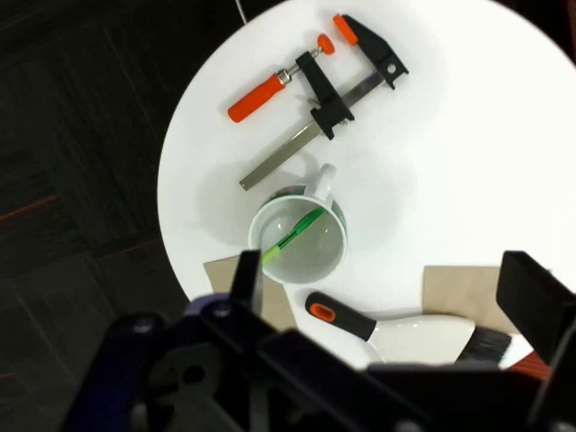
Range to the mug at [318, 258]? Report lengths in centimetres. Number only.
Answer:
56.9
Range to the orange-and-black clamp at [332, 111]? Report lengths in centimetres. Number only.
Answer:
54.3
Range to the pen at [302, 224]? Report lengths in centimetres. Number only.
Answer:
57.0
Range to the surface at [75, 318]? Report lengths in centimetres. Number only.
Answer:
160.5
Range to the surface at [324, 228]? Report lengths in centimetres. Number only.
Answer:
58.9
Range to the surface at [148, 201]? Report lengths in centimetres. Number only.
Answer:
141.2
